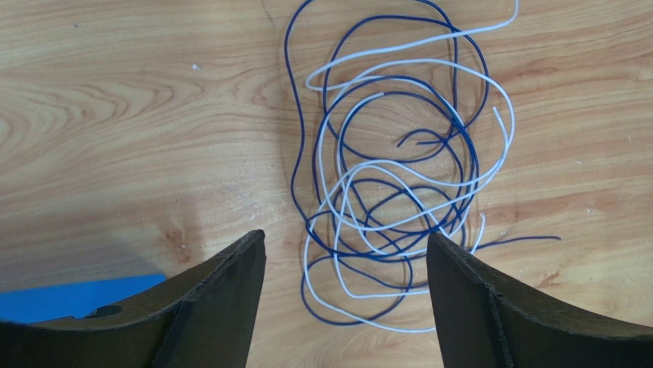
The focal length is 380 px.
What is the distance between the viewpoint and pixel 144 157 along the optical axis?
0.254 metres

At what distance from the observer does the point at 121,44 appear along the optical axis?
23.8 centimetres

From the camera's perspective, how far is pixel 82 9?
0.233 metres

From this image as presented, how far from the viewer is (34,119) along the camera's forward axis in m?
0.246

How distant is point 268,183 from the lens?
10.31 inches

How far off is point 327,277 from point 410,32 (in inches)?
7.01

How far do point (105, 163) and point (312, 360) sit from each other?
0.205 meters

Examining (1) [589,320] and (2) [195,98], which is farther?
(2) [195,98]

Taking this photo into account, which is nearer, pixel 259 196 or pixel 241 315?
pixel 241 315

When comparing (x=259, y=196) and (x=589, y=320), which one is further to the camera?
(x=259, y=196)

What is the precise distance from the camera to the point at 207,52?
9.51 inches

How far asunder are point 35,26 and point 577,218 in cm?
38.4

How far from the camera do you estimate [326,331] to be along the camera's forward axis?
290mm

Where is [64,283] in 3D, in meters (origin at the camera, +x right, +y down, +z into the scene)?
(-0.181, 0.069, 0.270)

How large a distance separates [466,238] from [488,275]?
7.56 inches

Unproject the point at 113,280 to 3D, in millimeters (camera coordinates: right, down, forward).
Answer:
(-147, 67, 270)

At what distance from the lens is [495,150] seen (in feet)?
0.868
